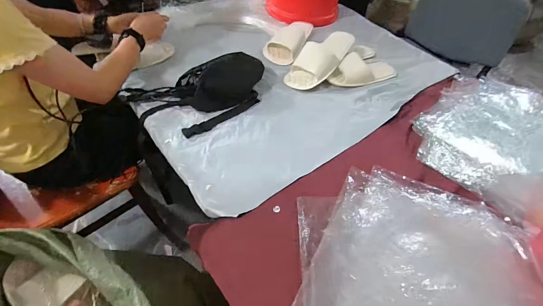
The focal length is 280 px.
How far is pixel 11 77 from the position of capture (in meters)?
0.557

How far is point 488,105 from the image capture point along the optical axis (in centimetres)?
79.3

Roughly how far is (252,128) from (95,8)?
0.885 m

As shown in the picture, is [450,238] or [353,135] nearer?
[450,238]

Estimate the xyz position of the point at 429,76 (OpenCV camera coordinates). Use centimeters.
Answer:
(54.1, -26.0, 95.4)

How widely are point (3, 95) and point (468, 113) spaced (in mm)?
1111

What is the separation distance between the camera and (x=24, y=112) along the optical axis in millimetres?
638

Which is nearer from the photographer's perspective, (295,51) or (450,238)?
(450,238)

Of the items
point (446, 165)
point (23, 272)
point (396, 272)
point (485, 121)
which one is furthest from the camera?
point (485, 121)

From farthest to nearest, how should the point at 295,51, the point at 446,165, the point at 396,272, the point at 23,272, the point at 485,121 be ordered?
the point at 295,51 → the point at 485,121 → the point at 446,165 → the point at 23,272 → the point at 396,272

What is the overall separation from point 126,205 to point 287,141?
0.689 m

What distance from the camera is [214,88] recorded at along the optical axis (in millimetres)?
729

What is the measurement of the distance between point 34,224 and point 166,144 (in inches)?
18.95

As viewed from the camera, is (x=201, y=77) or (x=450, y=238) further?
(x=201, y=77)

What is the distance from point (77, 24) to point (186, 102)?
18.22 inches

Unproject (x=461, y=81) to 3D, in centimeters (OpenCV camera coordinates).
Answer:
(64.9, -24.4, 95.1)

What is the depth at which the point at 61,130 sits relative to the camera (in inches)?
29.08

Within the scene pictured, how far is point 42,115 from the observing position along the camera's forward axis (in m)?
0.684

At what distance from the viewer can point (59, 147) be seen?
0.746 meters

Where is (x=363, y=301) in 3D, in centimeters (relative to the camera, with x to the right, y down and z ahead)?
(14.0, 22.5, 42.3)

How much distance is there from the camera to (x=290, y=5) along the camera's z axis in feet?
3.876

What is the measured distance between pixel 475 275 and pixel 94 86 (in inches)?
34.89

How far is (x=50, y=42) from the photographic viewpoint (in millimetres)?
567
